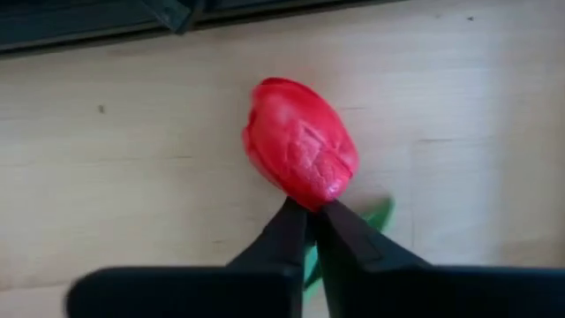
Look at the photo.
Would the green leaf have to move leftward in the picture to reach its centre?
yes

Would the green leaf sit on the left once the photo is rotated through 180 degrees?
yes

